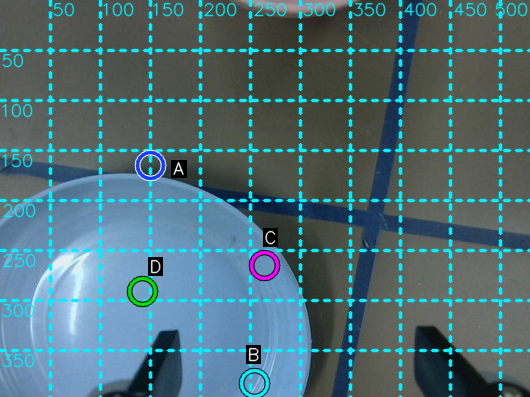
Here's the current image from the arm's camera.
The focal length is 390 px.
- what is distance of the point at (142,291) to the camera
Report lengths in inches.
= 9.1
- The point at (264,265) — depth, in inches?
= 8.7
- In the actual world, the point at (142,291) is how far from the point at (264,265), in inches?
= 3.0
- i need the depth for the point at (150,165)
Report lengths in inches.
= 8.9
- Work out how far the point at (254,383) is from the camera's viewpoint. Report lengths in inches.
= 9.4
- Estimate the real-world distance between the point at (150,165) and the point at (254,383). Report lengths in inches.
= 5.8
